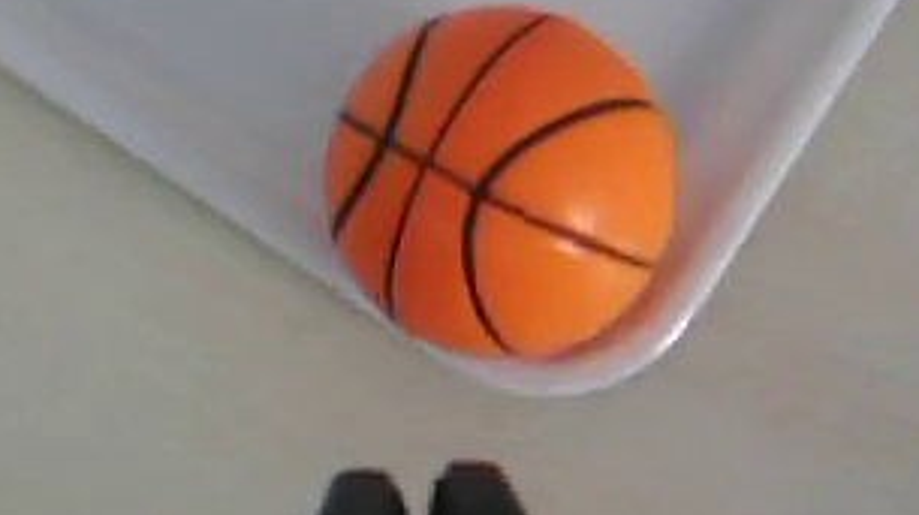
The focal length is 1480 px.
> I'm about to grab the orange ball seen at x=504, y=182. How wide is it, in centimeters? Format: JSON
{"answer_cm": 5.6}
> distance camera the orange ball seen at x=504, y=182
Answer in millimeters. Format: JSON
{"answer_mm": 221}
